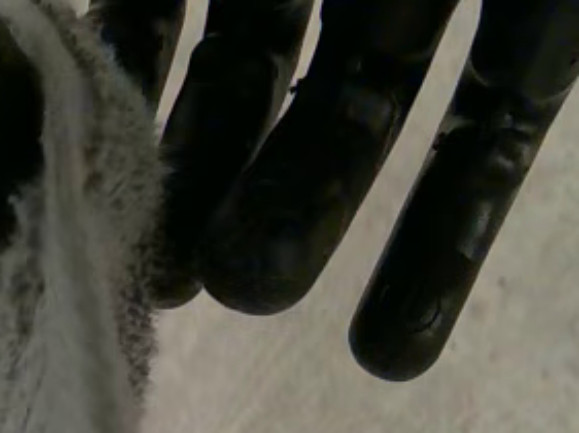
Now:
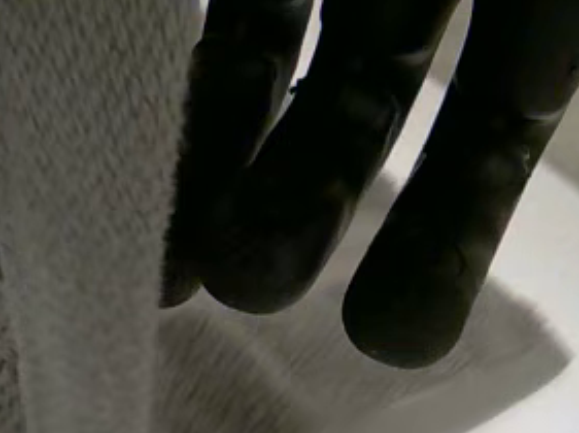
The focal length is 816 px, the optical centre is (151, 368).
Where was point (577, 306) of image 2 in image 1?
out of view
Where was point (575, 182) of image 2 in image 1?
out of view
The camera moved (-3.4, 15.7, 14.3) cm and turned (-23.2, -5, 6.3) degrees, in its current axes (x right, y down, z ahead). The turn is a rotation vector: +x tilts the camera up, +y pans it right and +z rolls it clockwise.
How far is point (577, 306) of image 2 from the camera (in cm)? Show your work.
In image 1: out of view, so can't triangulate
Estimated depth ~ 43.9 cm
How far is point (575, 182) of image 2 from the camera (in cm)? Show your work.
In image 1: out of view, so can't triangulate
Estimated depth ~ 58.1 cm
